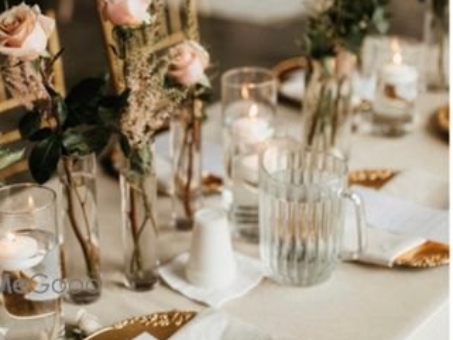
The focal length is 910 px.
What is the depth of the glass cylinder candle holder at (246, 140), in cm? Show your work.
Edge pixels: (248, 67), (248, 240)
Real span ≈ 33.4 cm
Apparent span = 240 − 67 = 173 px
Distance from the camera = focal length × real span ÷ apparent span = 910 × 33.4 ÷ 173 = 175.7 cm
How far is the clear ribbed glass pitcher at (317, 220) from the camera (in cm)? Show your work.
Edge pixels: (294, 138), (294, 287)
Real span ≈ 23.9 cm
Apparent span = 287 − 138 = 149 px
Distance from the camera = focal length × real span ÷ apparent span = 910 × 23.9 ÷ 149 = 146.0 cm
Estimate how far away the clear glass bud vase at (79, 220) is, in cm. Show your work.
Edge pixels: (76, 157), (83, 304)
Real span ≈ 23.4 cm
Apparent span = √((83 − 76)² + (304 − 157)²) = 147 px
Distance from the camera = focal length × real span ÷ apparent span = 910 × 23.4 ÷ 147 = 144.9 cm
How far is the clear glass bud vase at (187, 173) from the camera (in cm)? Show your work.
Edge pixels: (192, 101), (186, 230)
Real span ≈ 24.0 cm
Apparent span = √((192 − 186)² + (230 − 101)²) = 129 px
Distance from the camera = focal length × real span ÷ apparent span = 910 × 24.0 ÷ 129 = 169.3 cm
